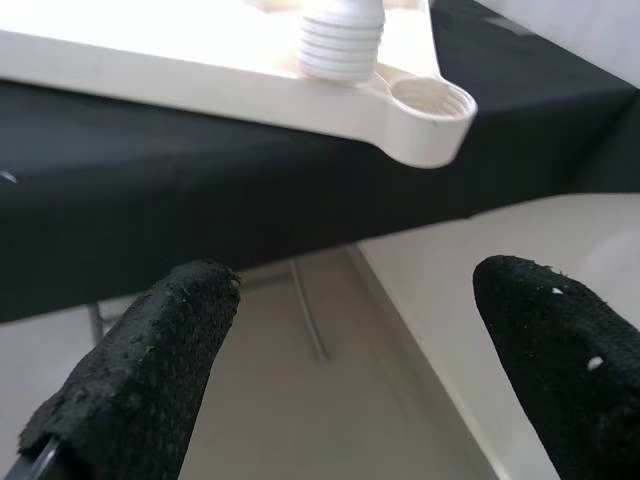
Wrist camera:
camera to the spot at [607, 333] distance pls
Use cm.
=> 6.5
In this picture, how far from the camera is the spot at [308, 426], in cm?
=> 80.0
Taking depth into account, what's the distance between the spot at [467, 445] and the spot at [607, 333], in cm?
=> 86.3
please estimate depth for the spot at [467, 445]
Use cm.
=> 79.8
